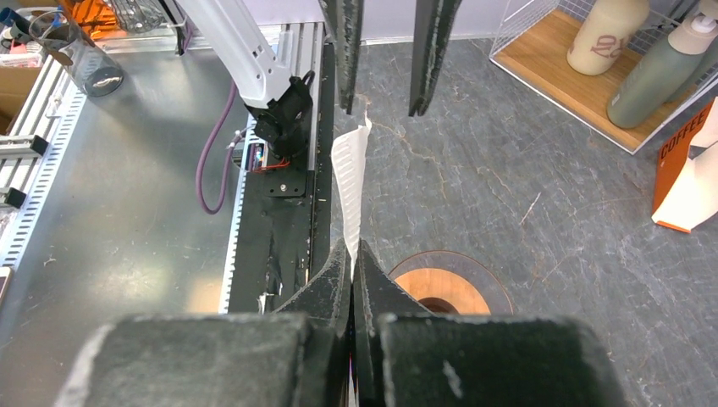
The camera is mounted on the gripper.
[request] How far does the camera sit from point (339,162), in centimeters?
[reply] 12 centimeters.
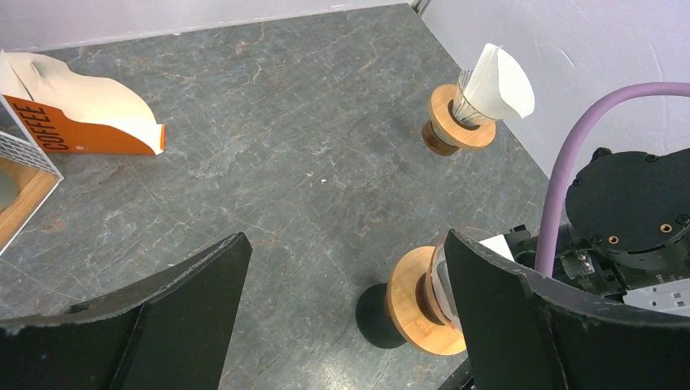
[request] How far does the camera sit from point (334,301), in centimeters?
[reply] 50 centimeters.
